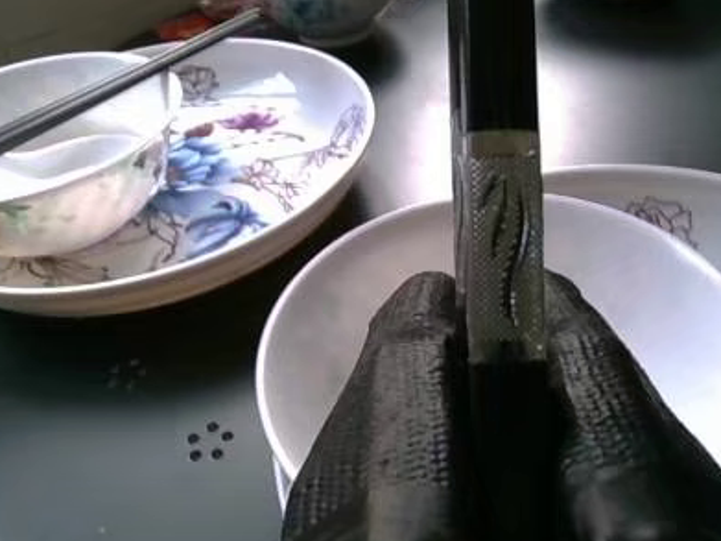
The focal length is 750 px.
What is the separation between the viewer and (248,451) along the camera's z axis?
247 mm

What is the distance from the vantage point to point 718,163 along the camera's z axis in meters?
0.34

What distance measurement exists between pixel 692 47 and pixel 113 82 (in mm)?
329

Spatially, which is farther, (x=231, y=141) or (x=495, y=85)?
(x=231, y=141)

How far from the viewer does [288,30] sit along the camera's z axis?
46.9 cm

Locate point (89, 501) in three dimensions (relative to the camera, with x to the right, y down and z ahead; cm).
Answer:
(-8.4, 7.2, 24.2)

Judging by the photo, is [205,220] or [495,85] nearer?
[495,85]

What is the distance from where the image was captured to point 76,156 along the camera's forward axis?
0.32 meters

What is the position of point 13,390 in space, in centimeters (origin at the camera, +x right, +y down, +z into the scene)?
(-12.6, 4.3, 28.4)

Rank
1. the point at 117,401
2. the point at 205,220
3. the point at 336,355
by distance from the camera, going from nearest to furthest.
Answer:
the point at 336,355 → the point at 117,401 → the point at 205,220

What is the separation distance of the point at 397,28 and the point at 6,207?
29.2 centimetres

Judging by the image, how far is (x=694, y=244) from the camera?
271 mm

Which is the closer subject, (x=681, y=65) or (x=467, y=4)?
(x=467, y=4)

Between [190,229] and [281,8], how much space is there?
0.603ft

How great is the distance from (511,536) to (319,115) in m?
0.33

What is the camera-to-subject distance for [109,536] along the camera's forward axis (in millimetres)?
231

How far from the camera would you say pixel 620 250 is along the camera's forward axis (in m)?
0.23

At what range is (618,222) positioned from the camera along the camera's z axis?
227mm

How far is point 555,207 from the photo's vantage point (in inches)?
9.32

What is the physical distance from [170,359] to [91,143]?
0.10 metres

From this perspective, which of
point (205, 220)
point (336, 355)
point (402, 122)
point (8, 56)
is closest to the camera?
point (336, 355)

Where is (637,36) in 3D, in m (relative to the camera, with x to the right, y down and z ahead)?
(0.174, -0.147, 0.454)

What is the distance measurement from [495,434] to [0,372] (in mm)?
271
